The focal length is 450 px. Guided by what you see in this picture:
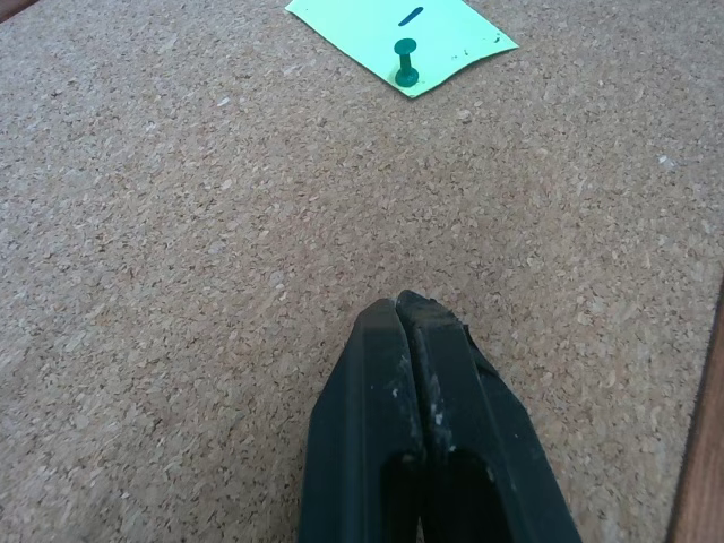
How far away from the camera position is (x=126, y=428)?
0.309 feet

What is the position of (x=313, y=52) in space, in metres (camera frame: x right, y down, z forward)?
(-0.017, -0.079, 0.157)

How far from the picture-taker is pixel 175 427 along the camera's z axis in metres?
0.094

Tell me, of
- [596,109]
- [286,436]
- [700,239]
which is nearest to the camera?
[286,436]

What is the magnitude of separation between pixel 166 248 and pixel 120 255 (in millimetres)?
12

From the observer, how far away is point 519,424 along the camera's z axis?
63mm

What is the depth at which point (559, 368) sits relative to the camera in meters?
0.098

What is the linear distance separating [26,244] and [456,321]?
115 millimetres

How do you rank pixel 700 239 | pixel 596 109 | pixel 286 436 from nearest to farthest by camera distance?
pixel 286 436 → pixel 700 239 → pixel 596 109

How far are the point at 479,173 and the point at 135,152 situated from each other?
4.07 inches

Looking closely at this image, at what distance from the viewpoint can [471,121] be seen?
0.450 ft

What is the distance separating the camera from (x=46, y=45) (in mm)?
164

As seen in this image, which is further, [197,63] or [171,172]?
[197,63]

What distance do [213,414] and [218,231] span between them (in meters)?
0.049

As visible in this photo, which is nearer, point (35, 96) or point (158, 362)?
point (158, 362)

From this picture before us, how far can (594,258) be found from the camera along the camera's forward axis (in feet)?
0.366

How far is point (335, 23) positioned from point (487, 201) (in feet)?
0.315

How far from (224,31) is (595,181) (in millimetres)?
140

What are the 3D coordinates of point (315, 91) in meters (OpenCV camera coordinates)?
(-0.015, -0.061, 0.146)

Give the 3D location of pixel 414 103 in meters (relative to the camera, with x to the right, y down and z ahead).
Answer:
(0.017, -0.055, 0.142)

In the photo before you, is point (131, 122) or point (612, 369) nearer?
point (612, 369)

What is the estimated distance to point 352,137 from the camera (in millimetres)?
135

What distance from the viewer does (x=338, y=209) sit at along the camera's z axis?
0.121m
